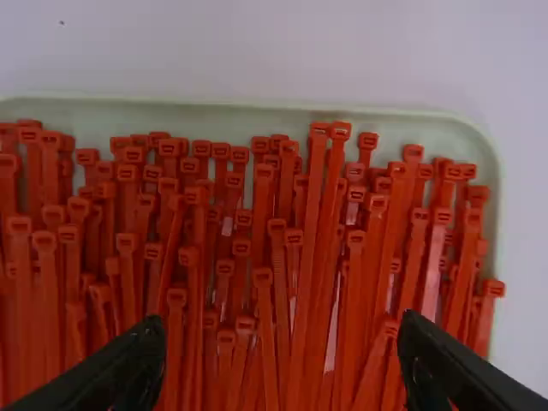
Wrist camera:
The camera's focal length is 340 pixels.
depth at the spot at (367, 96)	17 cm.
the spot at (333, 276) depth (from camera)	17 cm.
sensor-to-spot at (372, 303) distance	17 cm.
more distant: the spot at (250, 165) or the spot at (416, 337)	The spot at (250, 165).
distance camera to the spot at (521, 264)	18 cm.
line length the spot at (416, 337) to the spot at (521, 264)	15 cm.
